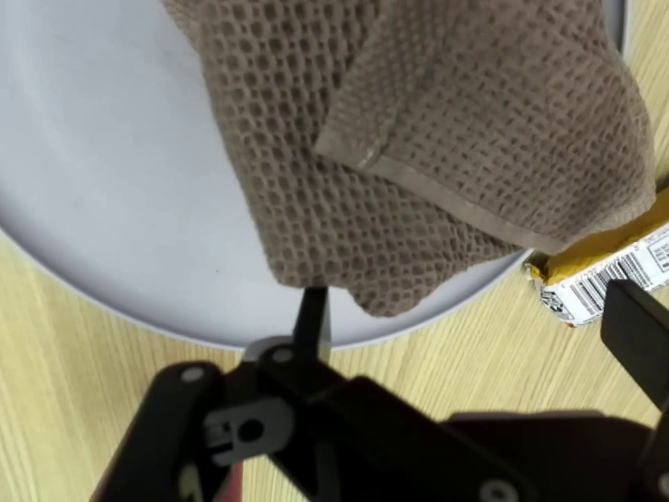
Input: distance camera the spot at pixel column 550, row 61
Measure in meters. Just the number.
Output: 0.124
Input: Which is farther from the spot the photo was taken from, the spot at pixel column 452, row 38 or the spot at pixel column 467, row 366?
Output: spot at pixel column 467, row 366
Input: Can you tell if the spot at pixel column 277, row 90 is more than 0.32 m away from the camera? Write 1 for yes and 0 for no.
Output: 0
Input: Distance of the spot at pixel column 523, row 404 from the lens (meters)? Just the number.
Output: 0.327
